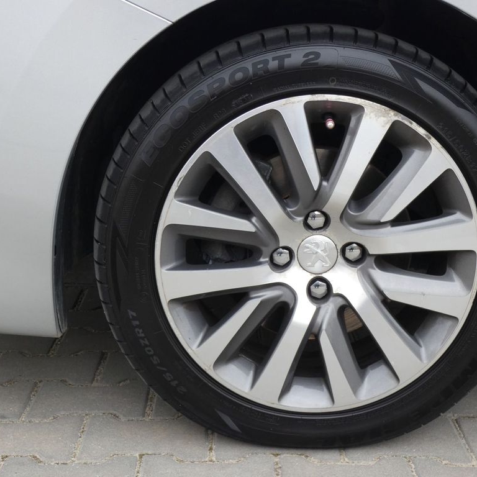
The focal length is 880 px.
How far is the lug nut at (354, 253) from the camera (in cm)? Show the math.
Edges: (343, 252), (363, 252)
Real size ≈ 2.9 cm
Apparent size = 363 - 343 = 20 px
Depth = focal length * real size / apparent size = 880 * 2.9 / 20 = 127.6 cm
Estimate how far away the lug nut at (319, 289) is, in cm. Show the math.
Edges: (318, 279), (318, 299)
Real size ≈ 3.0 cm
Apparent size = 299 - 279 = 20 px
Depth = focal length * real size / apparent size = 880 * 3.0 / 20 = 132.0 cm
